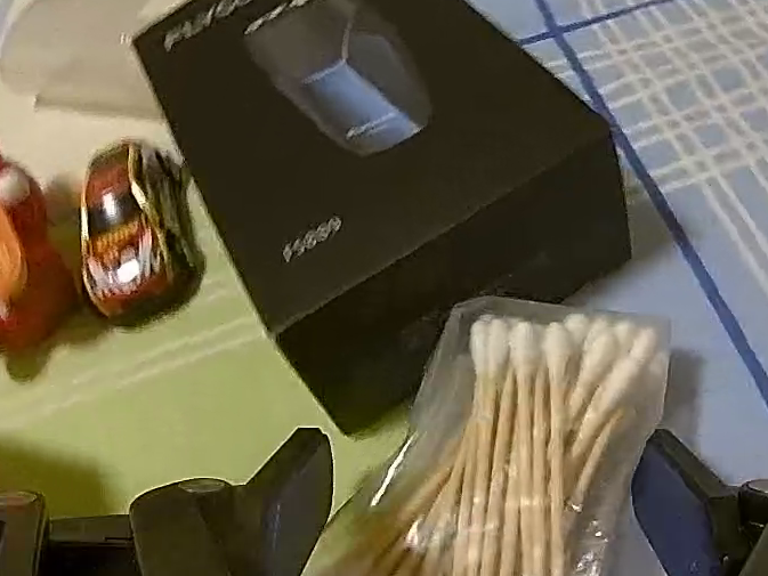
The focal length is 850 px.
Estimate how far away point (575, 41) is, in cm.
25.5
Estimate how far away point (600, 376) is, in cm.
14.5
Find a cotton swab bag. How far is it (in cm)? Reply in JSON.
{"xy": [522, 483], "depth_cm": 13.7}
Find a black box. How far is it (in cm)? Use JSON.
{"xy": [386, 152], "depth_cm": 17.6}
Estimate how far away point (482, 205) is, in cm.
16.2
